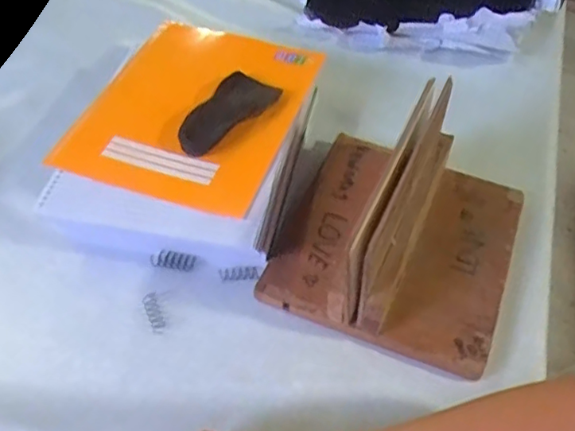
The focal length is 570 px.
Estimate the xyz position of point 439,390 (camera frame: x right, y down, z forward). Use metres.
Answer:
(0.122, 0.140, 0.455)

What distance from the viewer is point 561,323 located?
1.311 metres

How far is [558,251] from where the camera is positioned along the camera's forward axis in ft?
4.632

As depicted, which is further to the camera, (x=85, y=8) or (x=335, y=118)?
(x=85, y=8)

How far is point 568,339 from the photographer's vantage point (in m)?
1.290

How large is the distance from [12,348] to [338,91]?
0.429m

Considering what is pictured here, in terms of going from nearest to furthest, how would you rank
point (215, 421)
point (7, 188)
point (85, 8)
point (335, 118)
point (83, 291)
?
point (215, 421)
point (83, 291)
point (7, 188)
point (335, 118)
point (85, 8)

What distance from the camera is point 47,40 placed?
2.366 ft

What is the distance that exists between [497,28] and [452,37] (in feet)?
0.173

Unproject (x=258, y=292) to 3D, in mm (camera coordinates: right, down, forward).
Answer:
(-25, 66, 492)

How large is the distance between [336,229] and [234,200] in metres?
0.099

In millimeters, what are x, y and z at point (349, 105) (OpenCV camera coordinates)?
(73, -129, 665)

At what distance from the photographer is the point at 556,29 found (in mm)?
690

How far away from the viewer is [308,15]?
72.1cm

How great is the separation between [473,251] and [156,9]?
1.745ft

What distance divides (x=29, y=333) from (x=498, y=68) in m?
0.583

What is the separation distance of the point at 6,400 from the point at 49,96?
0.364m

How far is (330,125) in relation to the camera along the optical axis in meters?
0.643

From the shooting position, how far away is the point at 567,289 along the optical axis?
4.449 feet

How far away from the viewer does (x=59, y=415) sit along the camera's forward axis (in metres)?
0.445

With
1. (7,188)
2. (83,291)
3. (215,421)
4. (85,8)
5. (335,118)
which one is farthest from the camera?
(85,8)

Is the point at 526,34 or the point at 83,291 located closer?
the point at 83,291

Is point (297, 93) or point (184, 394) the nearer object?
point (184, 394)
